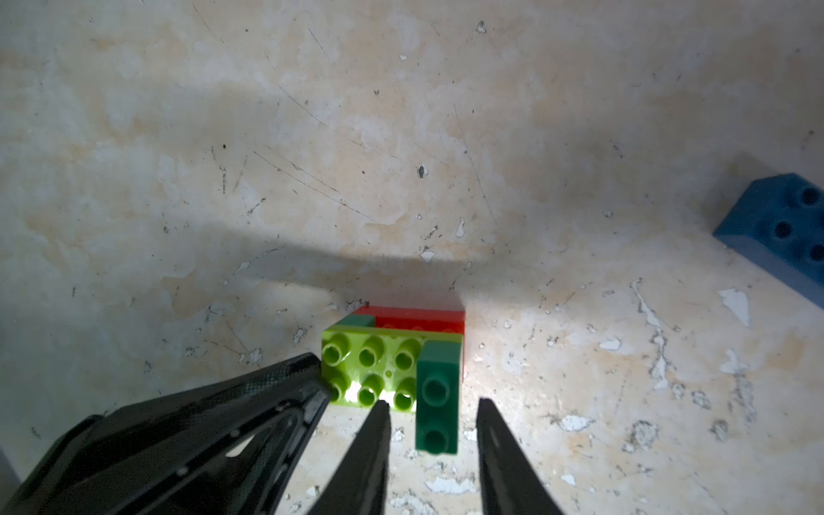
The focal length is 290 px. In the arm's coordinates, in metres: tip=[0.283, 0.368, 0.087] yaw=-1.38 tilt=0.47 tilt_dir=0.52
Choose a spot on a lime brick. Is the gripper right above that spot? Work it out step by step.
Lime brick: pixel (370, 370)
Going straight down, the gripper lands at: (428, 407)
Error right in the image ≈ -0.028 m
Error up in the image ≈ 0.003 m
Image right, in the arm's axes = (cos(yaw), sin(yaw)) = (cos(-1.38), sin(-1.38)) = (0.190, -0.982)
Image up, in the arm's axes = (-sin(yaw), cos(yaw)) = (0.982, 0.190)
Move = error right × image right + error up × image up = -0.028 × (0.190, -0.982) + 0.003 × (0.982, 0.190) = (-0.002, 0.028) m
Target = tip + move = (0.283, 0.368) + (-0.002, 0.028) = (0.281, 0.396) m
Distance to move = √((-0.002)² + 0.028²) = 0.028 m
Lined up (within 0.02 m)? 0.028 ≥ 0.02, so no
